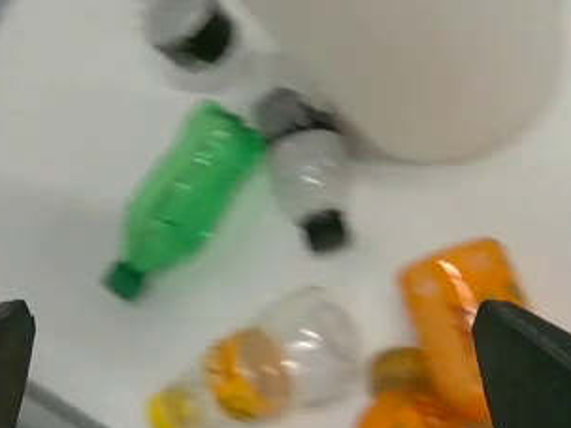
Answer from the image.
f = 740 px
Query: Let me know the depth of the point at (311, 53). Round it.
Result: 41 cm
Query: How far apart are the point at (502, 368) and the point at (472, 421) in real space, point to point? Round it.
Result: 27 cm
Query: Give the depth of the point at (223, 366) relative to the camera. Round it.
Result: 45 cm
